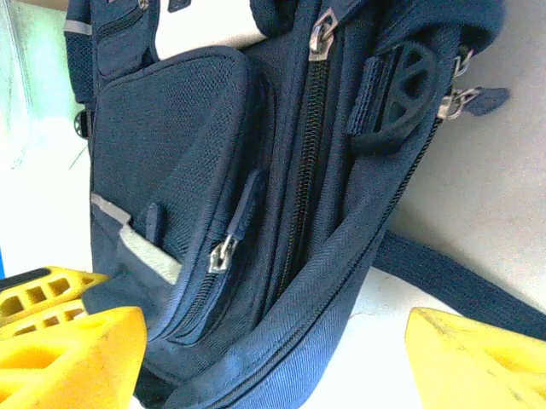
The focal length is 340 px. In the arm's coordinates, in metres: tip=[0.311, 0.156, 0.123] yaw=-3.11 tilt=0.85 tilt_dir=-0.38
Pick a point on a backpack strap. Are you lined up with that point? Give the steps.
Backpack strap: pixel (408, 260)
Going straight down, the gripper lands at: (355, 285)
Offset right in the image ≈ -0.008 m, after correcting for the viewing angle (in raw pixels, the point is right of the landing spot)
Offset up in the image ≈ -0.007 m, after correcting for the viewing angle (in raw pixels, the point is above the landing spot)
Image right, in the arm's axes = (cos(yaw), sin(yaw)) = (cos(-3.11), sin(-3.11)) = (-1.000, -0.032)
Image up, in the arm's axes = (-sin(yaw), cos(yaw)) = (0.032, -1.000)
Move = offset right × image right + offset up × image up = -0.008 × (-1.000, -0.032) + (-0.007) × (0.032, -1.000) = (0.008, 0.007) m
Target = tip + move = (0.311, 0.156) + (0.008, 0.007) = (0.319, 0.163) m
Length of the move = √(0.008² + 0.007²) = 0.011 m
Lined up (within 0.02 m)? 0.011 < 0.02, so yes
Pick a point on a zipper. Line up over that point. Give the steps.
Zipper: pixel (304, 189)
Going straight down, the gripper lands at: (355, 285)
Offset right in the image ≈ -0.019 m
Offset up in the image ≈ 0.034 m
Image right, in the arm's axes = (cos(yaw), sin(yaw)) = (cos(-3.11), sin(-3.11)) = (-1.000, -0.032)
Image up, in the arm's axes = (-sin(yaw), cos(yaw)) = (0.032, -1.000)
Move = offset right × image right + offset up × image up = -0.019 × (-1.000, -0.032) + 0.034 × (0.032, -1.000) = (0.020, -0.033) m
Target = tip + move = (0.311, 0.156) + (0.020, -0.033) = (0.331, 0.123) m
Length of the move = √(0.020² + (-0.033)²) = 0.039 m
Lined up before moving (within 0.02 m)? 0.039 ≥ 0.02, so no
